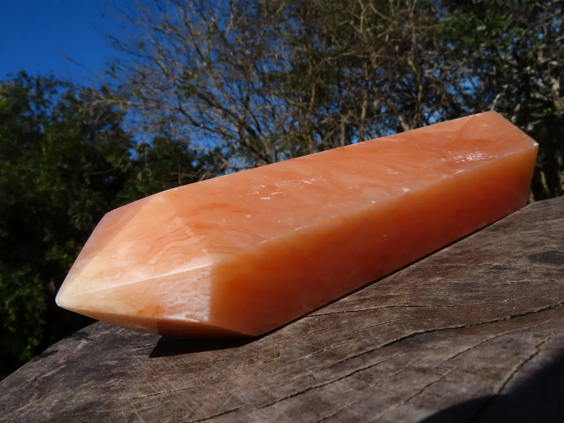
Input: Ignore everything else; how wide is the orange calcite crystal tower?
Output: ~4.2 centimeters
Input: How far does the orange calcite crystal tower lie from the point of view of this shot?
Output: ~14.9 centimeters
